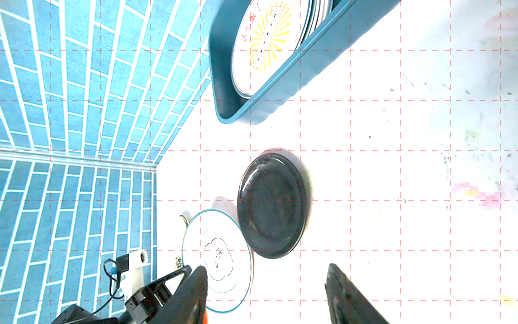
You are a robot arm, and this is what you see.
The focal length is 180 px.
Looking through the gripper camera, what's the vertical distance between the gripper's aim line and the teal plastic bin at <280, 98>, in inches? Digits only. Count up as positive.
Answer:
2.1
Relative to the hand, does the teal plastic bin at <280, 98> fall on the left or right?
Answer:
right
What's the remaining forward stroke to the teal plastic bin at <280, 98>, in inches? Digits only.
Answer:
9.0
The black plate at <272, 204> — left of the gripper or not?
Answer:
No.
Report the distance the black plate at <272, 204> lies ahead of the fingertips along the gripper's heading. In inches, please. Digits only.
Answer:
7.1
